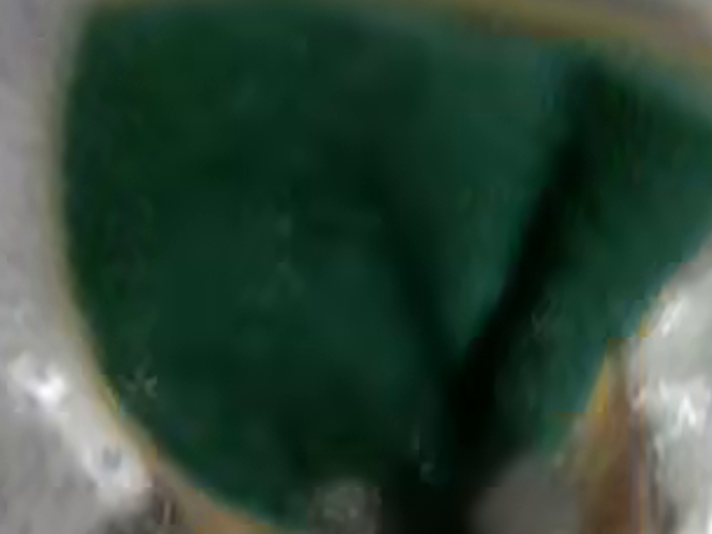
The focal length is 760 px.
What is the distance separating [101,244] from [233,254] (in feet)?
0.054

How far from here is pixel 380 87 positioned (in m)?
0.094

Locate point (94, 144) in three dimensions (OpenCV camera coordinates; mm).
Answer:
(-31, -15, 98)

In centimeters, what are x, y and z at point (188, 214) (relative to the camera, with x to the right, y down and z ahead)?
(-2.0, -0.6, 9.9)

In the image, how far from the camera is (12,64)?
0.096 meters

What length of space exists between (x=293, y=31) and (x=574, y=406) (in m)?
0.060

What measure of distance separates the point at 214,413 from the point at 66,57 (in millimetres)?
47

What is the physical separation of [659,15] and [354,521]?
76 millimetres

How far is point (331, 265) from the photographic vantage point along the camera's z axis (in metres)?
0.098

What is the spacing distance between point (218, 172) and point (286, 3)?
2.2 centimetres

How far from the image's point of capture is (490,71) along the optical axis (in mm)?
93

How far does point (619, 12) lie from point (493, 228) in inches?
1.22

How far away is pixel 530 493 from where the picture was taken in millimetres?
97

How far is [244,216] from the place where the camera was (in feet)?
0.323

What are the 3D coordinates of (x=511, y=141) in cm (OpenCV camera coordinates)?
(2.0, -1.6, 9.5)

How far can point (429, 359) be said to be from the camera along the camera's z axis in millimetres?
98

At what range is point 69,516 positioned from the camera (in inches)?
4.21

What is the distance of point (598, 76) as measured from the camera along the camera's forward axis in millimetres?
94
